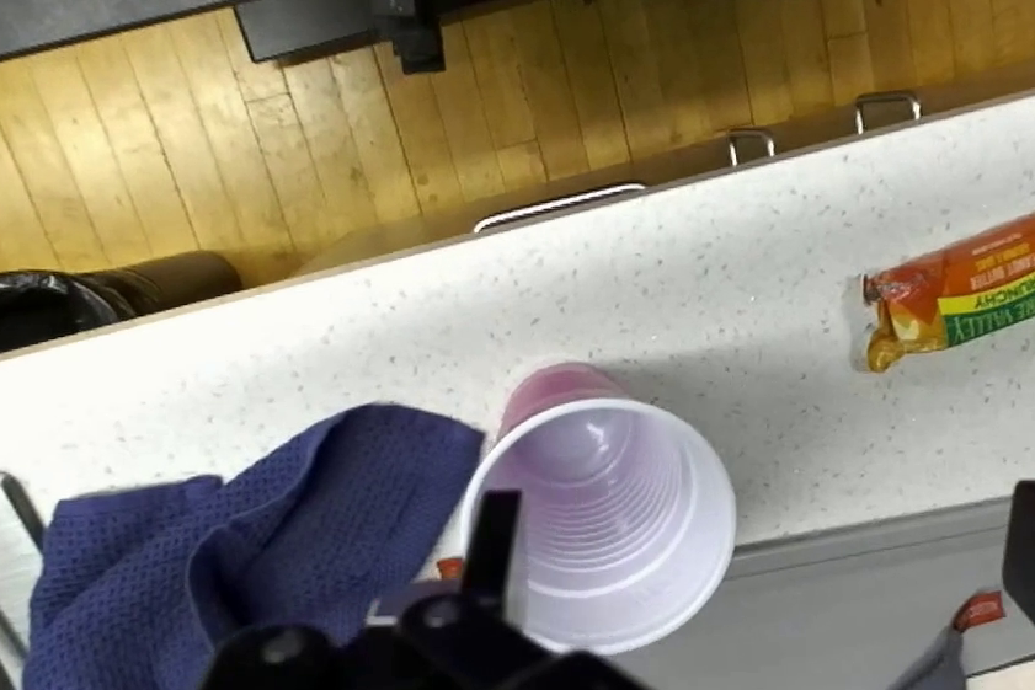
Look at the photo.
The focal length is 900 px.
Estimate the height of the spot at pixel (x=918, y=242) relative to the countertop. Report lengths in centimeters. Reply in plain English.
Relative to the countertop, the height of the spot at pixel (x=918, y=242) is 0.0cm.
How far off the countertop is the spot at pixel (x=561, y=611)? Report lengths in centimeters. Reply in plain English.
Relative to the countertop, the height of the spot at pixel (x=561, y=611) is 10.0cm.
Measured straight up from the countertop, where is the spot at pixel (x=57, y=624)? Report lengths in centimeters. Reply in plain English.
The spot at pixel (x=57, y=624) is 3.2cm above the countertop.
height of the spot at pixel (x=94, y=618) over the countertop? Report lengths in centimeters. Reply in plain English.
Measured up from the countertop, the spot at pixel (x=94, y=618) is at 3.1cm.
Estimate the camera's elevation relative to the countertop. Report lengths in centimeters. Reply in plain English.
The lens's height over the countertop is 38.8cm.
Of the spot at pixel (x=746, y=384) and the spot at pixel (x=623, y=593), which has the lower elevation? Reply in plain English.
The one that's lower is the spot at pixel (x=746, y=384).
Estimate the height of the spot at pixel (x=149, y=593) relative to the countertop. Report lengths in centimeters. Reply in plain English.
Measured up from the countertop, the spot at pixel (x=149, y=593) is at 2.4cm.
